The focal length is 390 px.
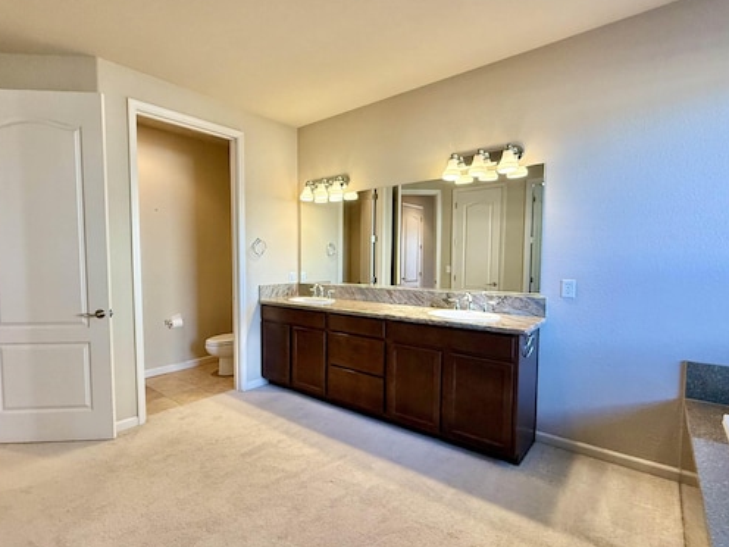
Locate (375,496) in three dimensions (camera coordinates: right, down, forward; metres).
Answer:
(0.05, 1.19, 2.07)

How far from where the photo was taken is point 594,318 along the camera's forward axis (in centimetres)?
256

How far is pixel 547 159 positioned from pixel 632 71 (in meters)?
0.60

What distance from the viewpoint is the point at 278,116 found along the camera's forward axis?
12.3ft

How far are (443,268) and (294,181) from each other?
187 cm

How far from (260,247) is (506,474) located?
270 cm

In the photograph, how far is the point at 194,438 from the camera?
2.61 meters

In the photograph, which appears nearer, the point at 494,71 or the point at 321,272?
the point at 494,71

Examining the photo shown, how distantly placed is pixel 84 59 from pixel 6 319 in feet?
5.97

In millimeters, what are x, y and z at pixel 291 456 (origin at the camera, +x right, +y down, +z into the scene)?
(-476, 1174, 2439)

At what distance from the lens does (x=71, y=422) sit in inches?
97.9

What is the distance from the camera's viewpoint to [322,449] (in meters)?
2.56

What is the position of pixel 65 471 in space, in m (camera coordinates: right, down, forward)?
(-1.78, 1.17, 2.13)

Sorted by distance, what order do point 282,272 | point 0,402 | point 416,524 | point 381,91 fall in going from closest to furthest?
point 416,524 < point 0,402 < point 381,91 < point 282,272

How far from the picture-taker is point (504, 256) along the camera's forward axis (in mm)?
2926

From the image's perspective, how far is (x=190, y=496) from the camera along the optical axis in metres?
1.97

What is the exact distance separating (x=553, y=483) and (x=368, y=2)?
9.22 feet

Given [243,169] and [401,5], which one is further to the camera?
[243,169]

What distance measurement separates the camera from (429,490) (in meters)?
2.15

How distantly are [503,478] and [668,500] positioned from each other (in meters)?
0.79

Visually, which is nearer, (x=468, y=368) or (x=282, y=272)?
(x=468, y=368)

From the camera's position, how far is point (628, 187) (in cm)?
245

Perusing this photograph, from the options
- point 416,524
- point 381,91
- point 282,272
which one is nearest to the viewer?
point 416,524
